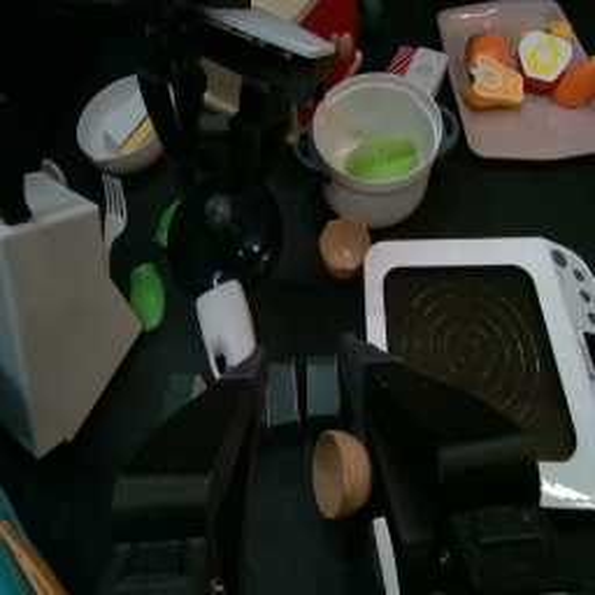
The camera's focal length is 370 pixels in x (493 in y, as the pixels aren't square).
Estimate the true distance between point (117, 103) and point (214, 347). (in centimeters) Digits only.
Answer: 31.7
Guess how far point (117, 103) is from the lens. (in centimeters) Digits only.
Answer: 45.8
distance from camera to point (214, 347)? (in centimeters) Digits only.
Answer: 29.2
